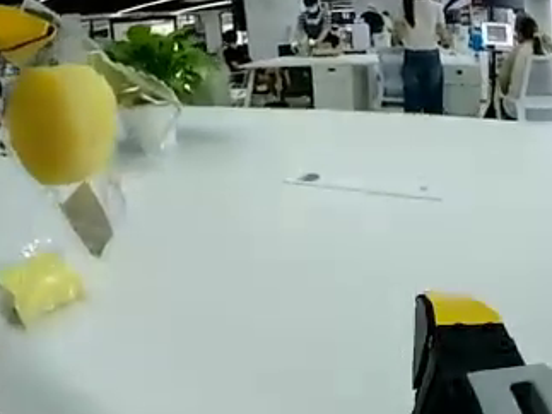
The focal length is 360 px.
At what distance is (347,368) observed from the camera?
0.28m

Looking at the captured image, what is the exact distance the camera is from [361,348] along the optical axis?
30.4 cm

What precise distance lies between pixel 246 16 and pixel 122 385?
577.4cm

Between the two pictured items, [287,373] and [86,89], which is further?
[287,373]

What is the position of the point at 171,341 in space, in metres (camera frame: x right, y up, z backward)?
(-0.092, -0.131, -0.316)

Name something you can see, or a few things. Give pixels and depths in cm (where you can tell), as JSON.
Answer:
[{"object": "small tilted card", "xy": [93, 214]}, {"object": "round yellow block", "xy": [62, 122], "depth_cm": 16.2}, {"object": "bowl", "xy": [147, 91]}]

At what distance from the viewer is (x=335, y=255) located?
441mm

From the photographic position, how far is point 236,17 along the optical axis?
205.60 inches

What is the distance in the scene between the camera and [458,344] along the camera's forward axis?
0.273 ft

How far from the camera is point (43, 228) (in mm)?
506

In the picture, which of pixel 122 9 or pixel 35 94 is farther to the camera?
pixel 122 9

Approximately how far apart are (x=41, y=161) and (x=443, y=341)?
0.20m

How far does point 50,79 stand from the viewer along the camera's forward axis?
0.16 meters

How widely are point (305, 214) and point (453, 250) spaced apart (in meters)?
0.23

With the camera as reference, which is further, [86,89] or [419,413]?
[86,89]

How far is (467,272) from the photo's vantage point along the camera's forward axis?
1.240 ft

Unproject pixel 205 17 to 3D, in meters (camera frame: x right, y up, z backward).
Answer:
(-1.055, 3.040, -5.164)

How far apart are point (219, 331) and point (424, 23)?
8.744 feet
